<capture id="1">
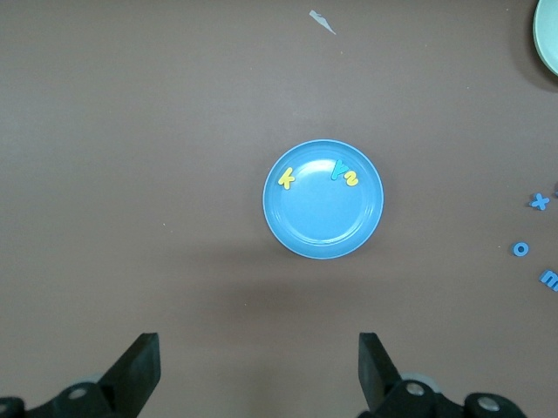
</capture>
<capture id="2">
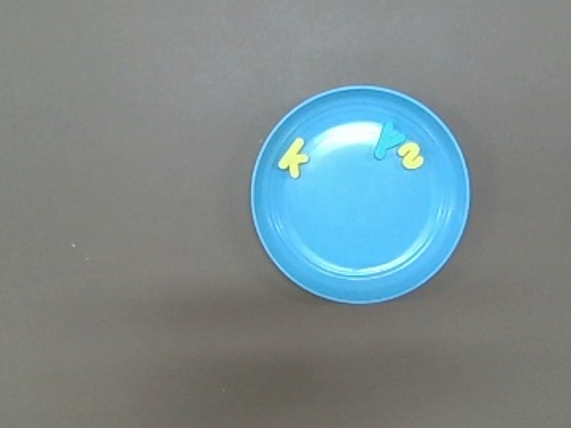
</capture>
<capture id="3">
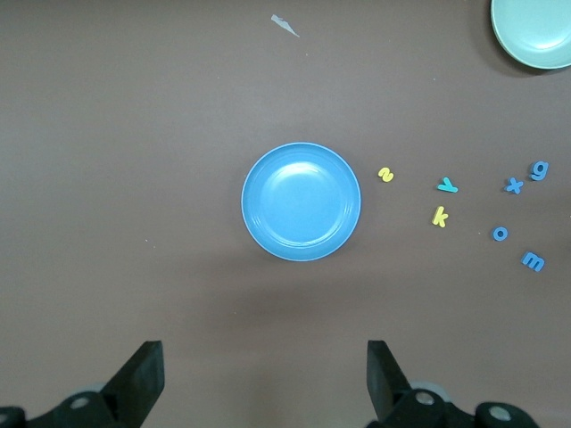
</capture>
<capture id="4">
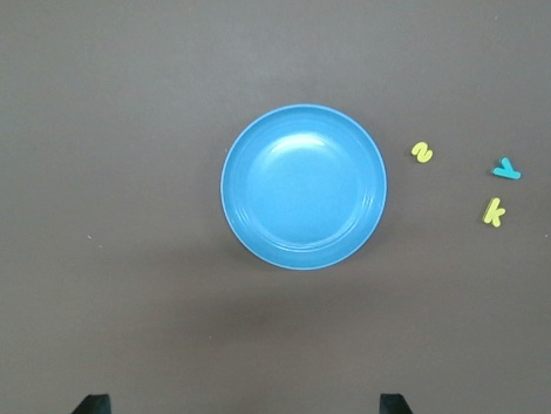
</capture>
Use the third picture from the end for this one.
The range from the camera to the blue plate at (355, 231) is 22.6 in.
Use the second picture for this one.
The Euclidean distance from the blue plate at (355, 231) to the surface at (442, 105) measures 5.6 in.
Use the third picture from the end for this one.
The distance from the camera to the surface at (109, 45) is 22.5 in.
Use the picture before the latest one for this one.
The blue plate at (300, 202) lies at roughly 23.0 in from the camera.
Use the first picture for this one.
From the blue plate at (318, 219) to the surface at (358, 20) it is 13.0 in.
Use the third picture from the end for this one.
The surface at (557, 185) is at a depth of 22.5 in.
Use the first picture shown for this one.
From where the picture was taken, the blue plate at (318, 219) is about 22.5 in away.
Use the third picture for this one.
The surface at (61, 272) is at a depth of 23.7 in.
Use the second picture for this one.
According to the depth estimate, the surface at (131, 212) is 23.1 in from the camera.
